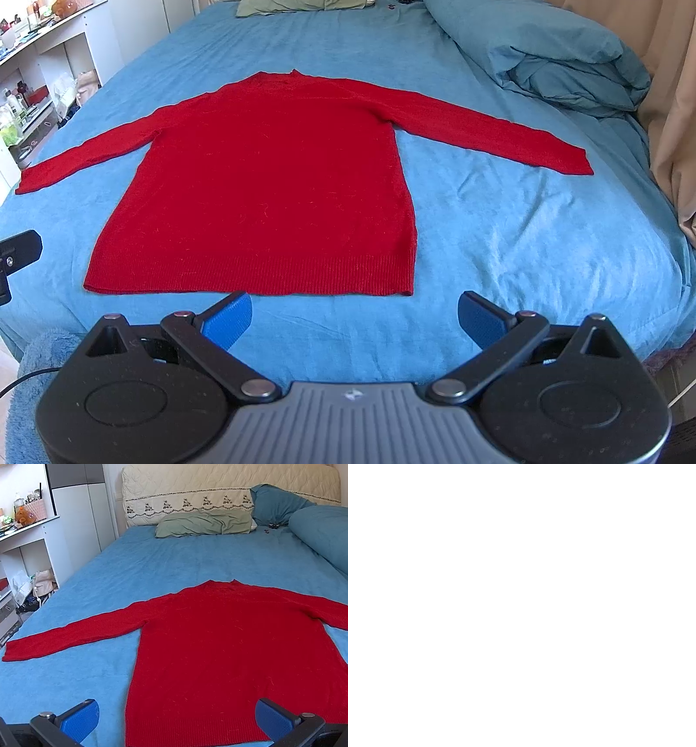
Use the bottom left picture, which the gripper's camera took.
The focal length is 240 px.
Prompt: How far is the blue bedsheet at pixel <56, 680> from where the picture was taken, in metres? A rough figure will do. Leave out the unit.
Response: 0.41

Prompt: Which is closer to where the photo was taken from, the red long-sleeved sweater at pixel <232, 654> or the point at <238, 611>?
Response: red long-sleeved sweater at pixel <232, 654>

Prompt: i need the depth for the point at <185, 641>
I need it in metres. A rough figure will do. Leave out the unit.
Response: 0.48

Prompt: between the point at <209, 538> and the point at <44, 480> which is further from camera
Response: point at <209, 538>

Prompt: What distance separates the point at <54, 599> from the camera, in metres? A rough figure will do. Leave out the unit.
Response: 0.82

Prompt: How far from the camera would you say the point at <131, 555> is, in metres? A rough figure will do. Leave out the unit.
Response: 1.19

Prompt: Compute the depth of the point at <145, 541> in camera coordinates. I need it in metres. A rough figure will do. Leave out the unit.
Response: 1.44

